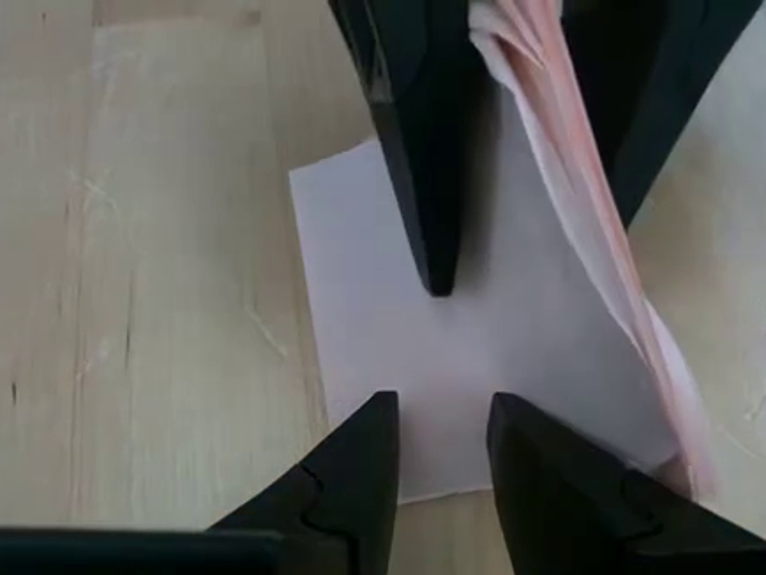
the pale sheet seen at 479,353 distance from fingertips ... 0.7 in
